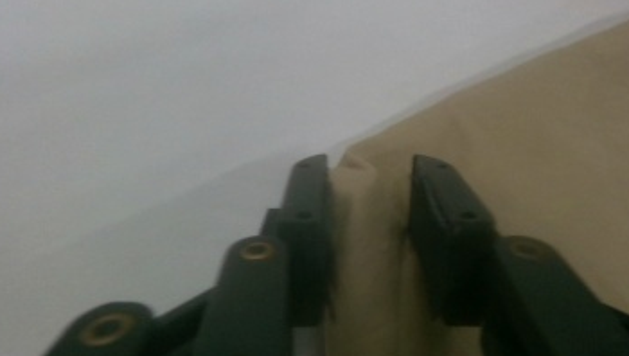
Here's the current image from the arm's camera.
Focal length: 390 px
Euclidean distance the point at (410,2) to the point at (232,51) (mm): 74
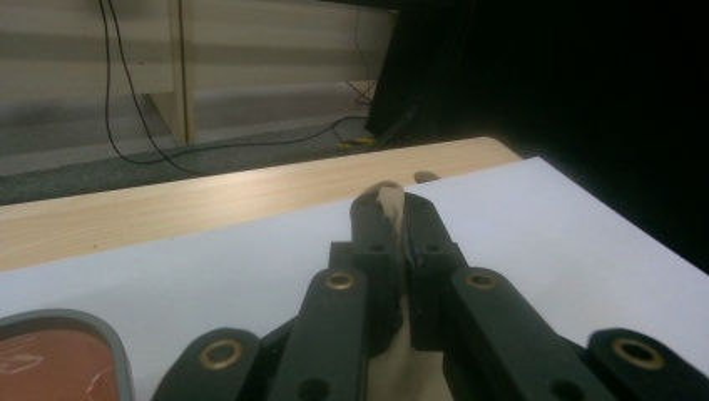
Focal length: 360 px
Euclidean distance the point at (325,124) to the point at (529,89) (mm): 987
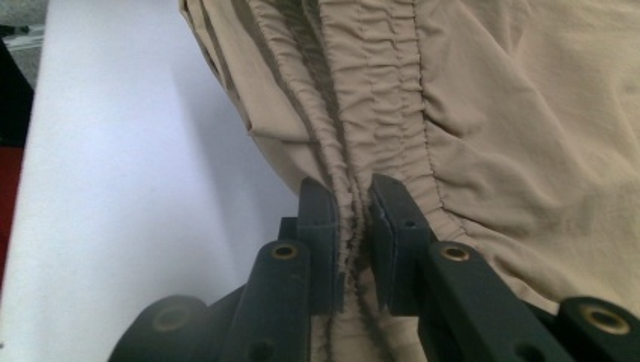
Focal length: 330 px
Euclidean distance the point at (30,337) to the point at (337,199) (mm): 121
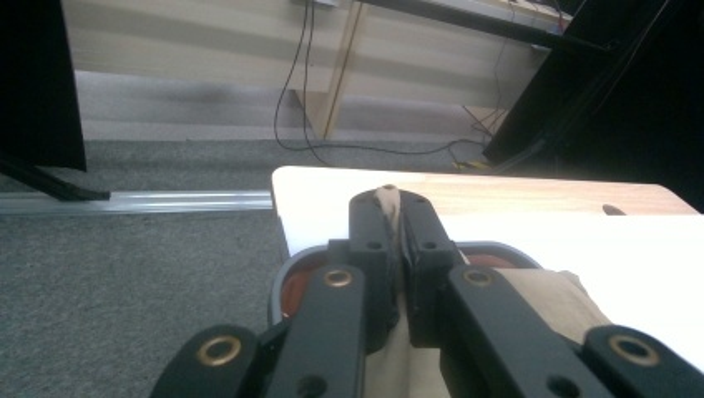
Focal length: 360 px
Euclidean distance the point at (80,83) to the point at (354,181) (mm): 1490
